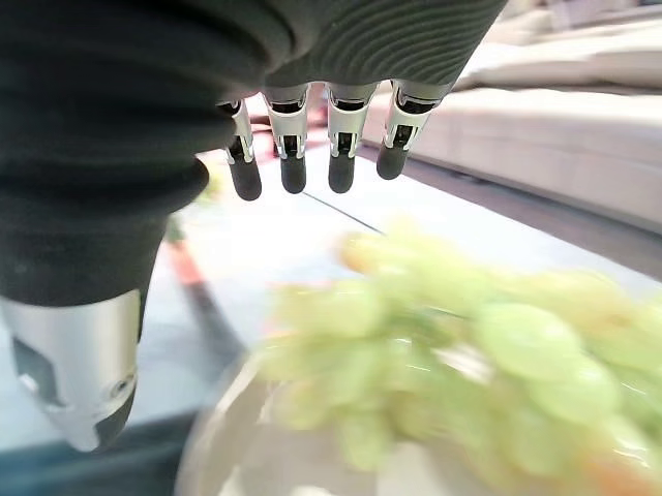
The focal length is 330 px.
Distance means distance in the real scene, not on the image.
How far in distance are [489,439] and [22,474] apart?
0.693 ft

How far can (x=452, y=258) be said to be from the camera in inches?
3.55

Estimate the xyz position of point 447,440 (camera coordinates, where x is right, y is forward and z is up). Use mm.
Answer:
(33, 85, -45)

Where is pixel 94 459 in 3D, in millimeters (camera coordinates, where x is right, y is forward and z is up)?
(-113, 167, -99)

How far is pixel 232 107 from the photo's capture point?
8.7cm

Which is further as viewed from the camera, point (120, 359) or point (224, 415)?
point (224, 415)

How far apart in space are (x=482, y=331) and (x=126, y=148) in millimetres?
77

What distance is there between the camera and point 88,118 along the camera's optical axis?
1.77 inches

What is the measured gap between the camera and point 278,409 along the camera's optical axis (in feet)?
0.326

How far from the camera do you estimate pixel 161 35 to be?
0.141 ft

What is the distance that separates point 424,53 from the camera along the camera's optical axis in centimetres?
8.5

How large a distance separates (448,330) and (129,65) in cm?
8.1

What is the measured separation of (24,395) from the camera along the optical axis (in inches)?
7.86

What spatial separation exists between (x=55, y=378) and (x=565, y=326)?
0.106 meters

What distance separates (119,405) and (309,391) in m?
0.044

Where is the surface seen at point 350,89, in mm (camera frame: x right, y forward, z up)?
(13, 129, 69)

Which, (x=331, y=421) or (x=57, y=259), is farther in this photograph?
(x=331, y=421)

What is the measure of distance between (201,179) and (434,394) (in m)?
0.074

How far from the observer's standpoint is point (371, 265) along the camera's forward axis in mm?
91

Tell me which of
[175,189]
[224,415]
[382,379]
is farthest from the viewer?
[224,415]

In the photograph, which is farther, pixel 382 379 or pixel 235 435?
pixel 235 435

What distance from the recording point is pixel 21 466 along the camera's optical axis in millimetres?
161

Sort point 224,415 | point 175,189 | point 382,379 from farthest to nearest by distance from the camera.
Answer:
point 224,415 → point 382,379 → point 175,189
